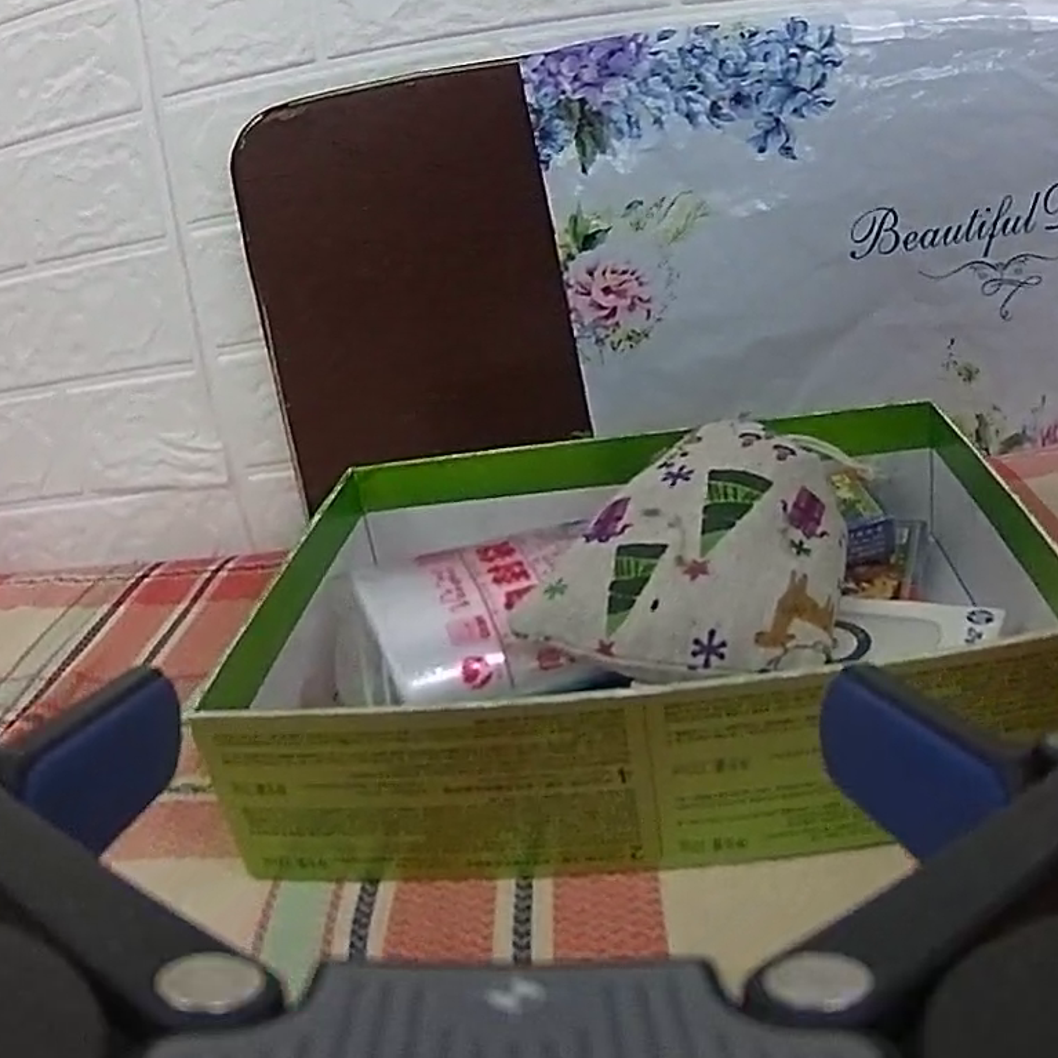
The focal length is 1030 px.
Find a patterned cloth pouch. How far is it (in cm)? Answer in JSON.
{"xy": [712, 569], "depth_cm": 32.5}
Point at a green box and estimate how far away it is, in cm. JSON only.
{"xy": [675, 774], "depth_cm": 28.0}
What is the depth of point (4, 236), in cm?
57.2
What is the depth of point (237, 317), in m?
0.581
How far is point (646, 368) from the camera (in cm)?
54.9
